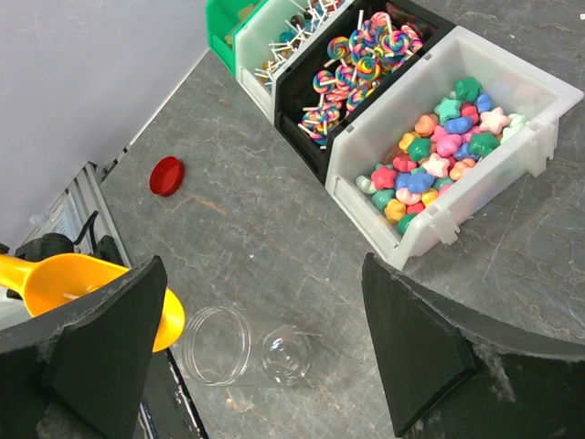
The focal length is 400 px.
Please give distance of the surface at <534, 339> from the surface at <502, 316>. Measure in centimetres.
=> 28.1 centimetres
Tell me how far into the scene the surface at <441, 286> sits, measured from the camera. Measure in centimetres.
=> 35.5 centimetres
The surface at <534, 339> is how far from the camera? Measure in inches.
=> 3.0 inches
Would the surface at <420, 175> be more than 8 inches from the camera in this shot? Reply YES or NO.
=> YES
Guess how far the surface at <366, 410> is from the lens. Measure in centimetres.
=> 35.0 centimetres
